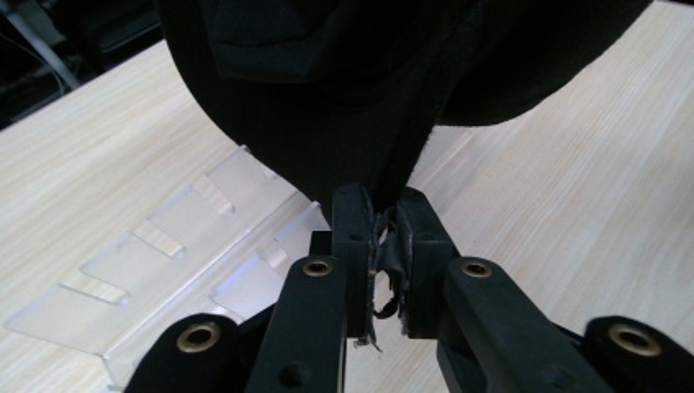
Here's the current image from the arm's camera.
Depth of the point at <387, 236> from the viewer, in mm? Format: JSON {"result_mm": 98}
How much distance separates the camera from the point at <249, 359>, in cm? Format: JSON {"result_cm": 6.2}
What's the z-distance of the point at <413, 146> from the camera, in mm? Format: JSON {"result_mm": 89}
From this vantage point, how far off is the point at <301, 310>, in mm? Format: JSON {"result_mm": 61}
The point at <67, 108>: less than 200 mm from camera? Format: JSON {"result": false}
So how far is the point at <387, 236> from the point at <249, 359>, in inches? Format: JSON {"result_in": 1.9}
